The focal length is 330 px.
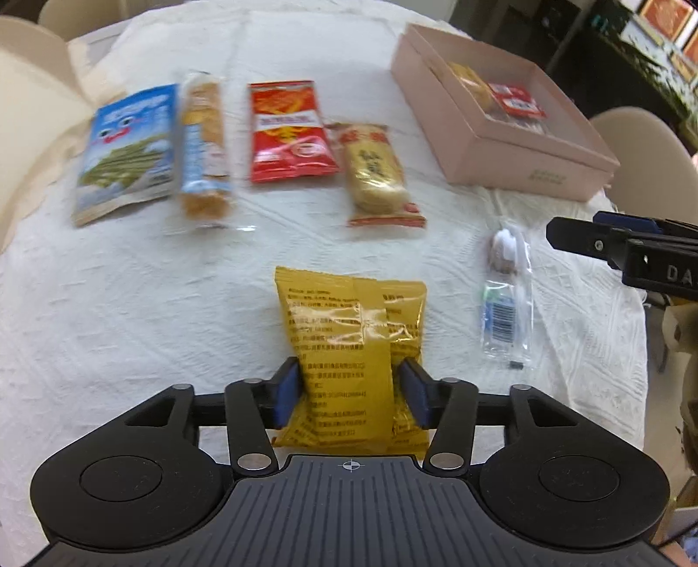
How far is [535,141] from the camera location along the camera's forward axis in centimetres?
20.7

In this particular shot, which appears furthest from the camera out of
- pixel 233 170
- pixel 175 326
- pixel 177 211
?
pixel 233 170

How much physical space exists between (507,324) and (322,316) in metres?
0.137

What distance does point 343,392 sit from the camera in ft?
0.410

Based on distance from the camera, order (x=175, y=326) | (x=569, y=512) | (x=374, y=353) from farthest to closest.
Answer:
(x=175, y=326) > (x=374, y=353) > (x=569, y=512)

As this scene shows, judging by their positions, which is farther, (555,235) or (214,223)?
(214,223)

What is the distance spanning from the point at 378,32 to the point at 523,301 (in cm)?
42.9

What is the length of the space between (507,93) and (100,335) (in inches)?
17.96

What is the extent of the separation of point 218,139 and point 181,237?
7.0 centimetres

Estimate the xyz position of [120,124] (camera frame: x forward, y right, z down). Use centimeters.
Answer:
(20.2, -19.8, -14.2)

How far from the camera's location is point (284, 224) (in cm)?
20.5

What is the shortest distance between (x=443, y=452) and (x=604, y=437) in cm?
4.3

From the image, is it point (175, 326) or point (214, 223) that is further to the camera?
point (214, 223)

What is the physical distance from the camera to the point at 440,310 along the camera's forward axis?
0.653 ft

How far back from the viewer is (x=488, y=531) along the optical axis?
0.041 metres

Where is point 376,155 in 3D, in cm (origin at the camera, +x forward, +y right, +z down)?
(22.0, 1.9, -9.6)

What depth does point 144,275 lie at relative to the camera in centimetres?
17.3

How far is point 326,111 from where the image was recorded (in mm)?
263

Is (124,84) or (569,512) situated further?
(124,84)

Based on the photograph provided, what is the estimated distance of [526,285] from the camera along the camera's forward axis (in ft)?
0.725

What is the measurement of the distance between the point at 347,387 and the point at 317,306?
0.122 ft

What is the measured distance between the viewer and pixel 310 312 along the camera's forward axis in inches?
5.44

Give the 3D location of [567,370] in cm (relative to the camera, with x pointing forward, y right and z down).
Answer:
(19.6, 16.0, 6.0)
